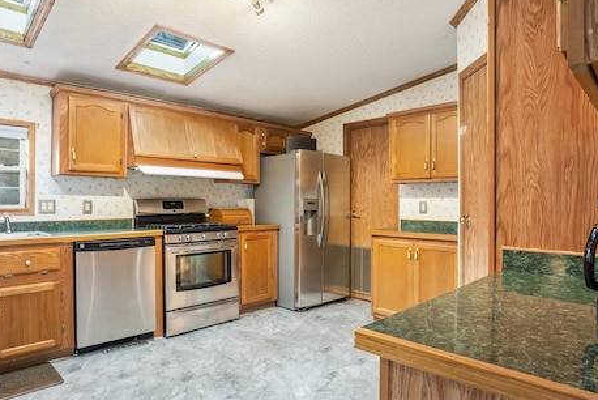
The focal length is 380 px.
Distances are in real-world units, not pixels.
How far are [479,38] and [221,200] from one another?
301 centimetres

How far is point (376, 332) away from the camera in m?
0.81

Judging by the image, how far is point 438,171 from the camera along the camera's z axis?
140 inches

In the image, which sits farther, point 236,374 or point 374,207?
point 374,207

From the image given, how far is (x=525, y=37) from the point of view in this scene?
4.91 ft

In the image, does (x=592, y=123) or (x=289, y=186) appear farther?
(x=289, y=186)

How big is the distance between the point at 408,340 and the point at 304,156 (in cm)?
339

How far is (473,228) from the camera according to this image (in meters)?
2.35

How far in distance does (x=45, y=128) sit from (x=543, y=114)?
11.7ft

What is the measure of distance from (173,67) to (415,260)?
2.82 meters

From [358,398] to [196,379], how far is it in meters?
1.06

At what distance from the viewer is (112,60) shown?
2.97 m

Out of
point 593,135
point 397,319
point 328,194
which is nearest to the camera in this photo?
point 397,319

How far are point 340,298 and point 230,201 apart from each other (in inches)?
68.2

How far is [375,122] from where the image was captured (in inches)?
176

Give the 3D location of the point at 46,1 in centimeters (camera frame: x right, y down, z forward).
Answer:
(-152, -119, 227)

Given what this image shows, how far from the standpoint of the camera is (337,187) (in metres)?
4.39

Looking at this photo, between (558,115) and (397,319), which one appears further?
(558,115)

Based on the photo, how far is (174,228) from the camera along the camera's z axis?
11.0 feet

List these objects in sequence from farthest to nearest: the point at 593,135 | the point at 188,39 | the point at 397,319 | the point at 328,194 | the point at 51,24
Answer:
the point at 328,194 → the point at 188,39 → the point at 51,24 → the point at 593,135 → the point at 397,319

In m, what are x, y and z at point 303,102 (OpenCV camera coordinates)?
(0.05, -1.12, 4.33)

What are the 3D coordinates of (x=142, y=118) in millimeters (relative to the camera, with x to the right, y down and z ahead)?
(-1408, -736, 3391)

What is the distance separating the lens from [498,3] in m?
1.56
